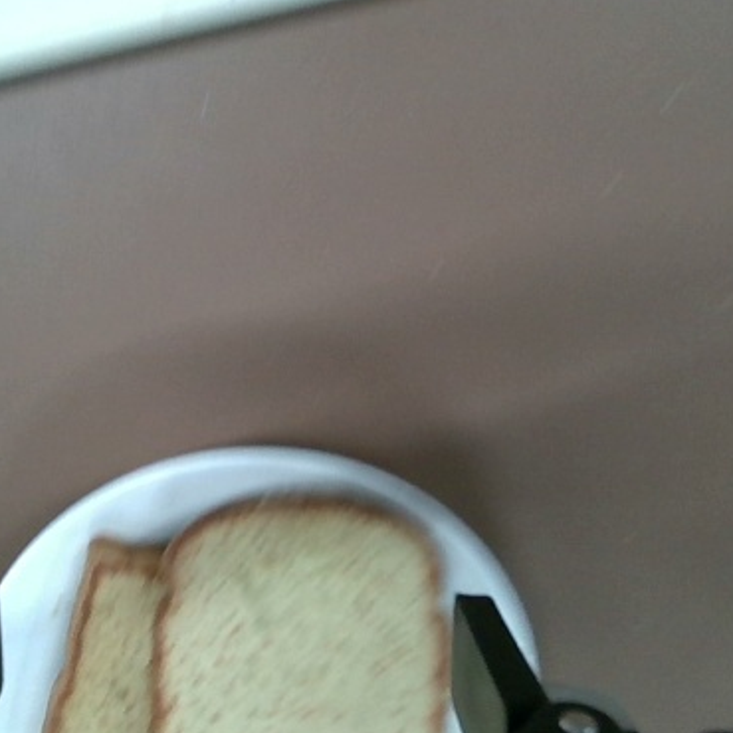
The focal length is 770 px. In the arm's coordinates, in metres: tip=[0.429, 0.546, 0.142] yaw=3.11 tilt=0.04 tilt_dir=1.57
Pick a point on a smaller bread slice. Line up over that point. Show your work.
Smaller bread slice: at (107, 686)
Going straight down, the gripper lands at: (250, 448)
Error right in the picture ≈ -0.056 m
Error up in the picture ≈ -0.091 m
Picture right, in the arm's axes = (cos(yaw), sin(yaw)) = (cos(3.11), sin(3.11)) = (-1.000, 0.032)
Picture up, in the arm's axes = (-sin(yaw), cos(yaw)) = (-0.032, -1.000)
Move = error right · picture right + error up · picture up = -0.056 · (-1.000, 0.032) + (-0.091) · (-0.032, -1.000) = (0.059, 0.089) m
Goal = tip + move = (0.429, 0.546) + (0.059, 0.089) = (0.488, 0.635) m
Length of the move = √(0.059² + 0.089²) = 0.107 m
Lined up before the move (within 0.02 m)? 0.107 ≥ 0.02, so no
